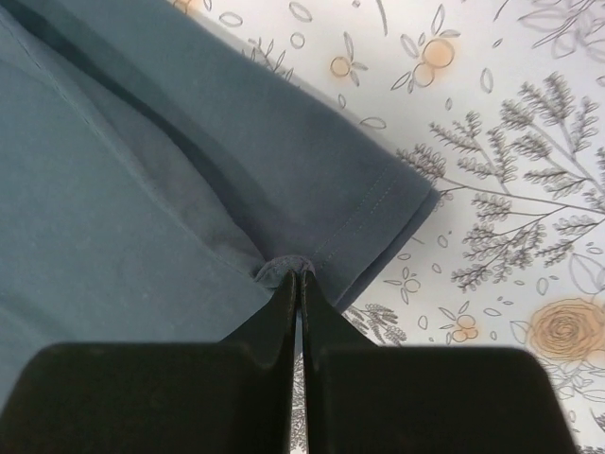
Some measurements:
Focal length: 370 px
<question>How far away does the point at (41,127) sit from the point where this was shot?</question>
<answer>19.7 cm.</answer>
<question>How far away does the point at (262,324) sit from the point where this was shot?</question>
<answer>9.1 cm.</answer>
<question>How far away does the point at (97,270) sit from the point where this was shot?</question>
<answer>22.4 cm.</answer>
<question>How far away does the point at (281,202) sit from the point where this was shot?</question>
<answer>18.9 cm.</answer>
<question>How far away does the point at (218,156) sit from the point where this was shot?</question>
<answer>18.7 cm.</answer>
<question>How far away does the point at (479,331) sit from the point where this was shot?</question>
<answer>20.4 cm.</answer>
